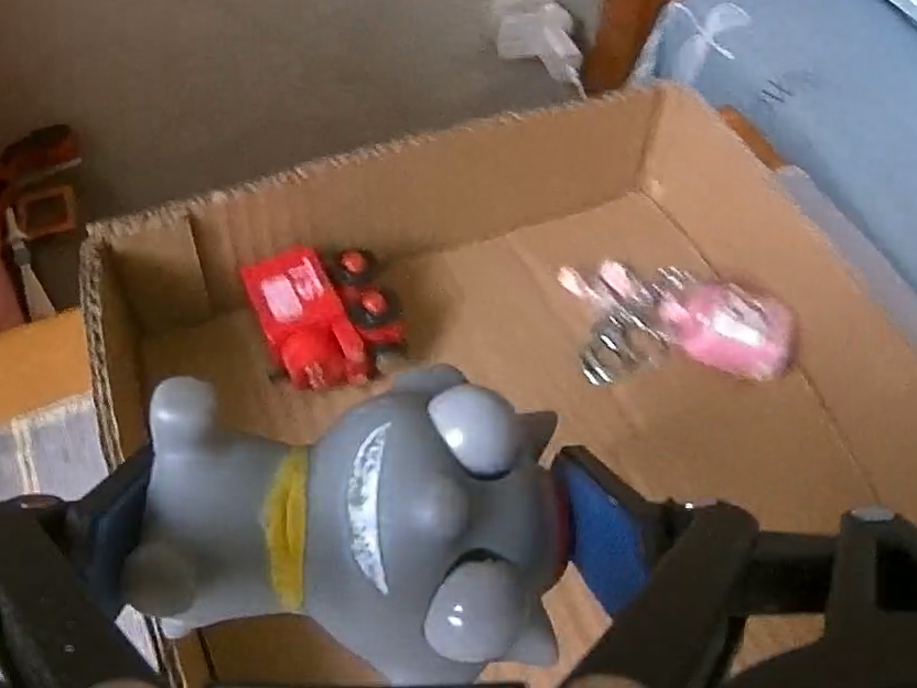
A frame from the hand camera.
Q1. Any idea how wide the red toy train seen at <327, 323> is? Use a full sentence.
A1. From the image, the width of the red toy train seen at <327, 323> is estimated at 4.7 cm.

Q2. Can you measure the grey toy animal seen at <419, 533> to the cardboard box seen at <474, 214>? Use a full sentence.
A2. Measured point to point, the grey toy animal seen at <419, 533> and the cardboard box seen at <474, 214> are 24.0 cm apart.

